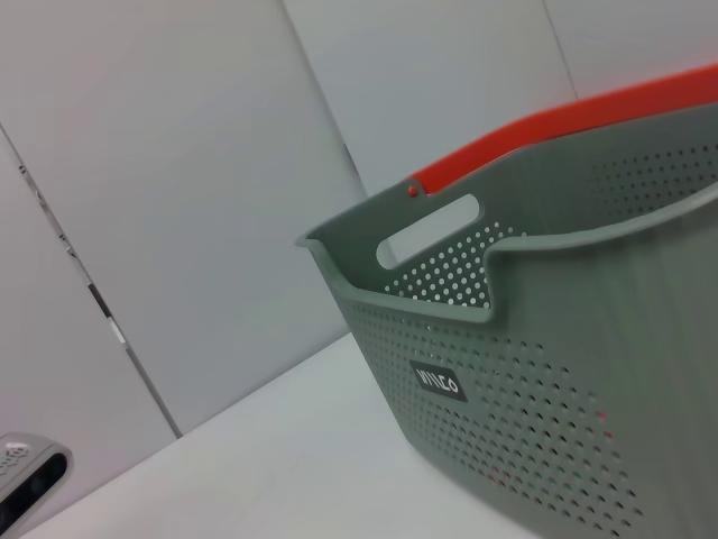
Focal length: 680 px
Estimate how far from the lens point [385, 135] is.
33.2 in
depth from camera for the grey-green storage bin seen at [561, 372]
11.7 in
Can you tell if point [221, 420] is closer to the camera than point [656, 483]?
No
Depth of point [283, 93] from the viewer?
35.1 in
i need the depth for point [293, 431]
28.4 in
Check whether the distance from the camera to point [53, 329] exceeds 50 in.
No
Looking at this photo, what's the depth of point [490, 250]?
10.9 in
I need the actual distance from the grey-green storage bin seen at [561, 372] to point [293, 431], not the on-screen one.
18.6 in
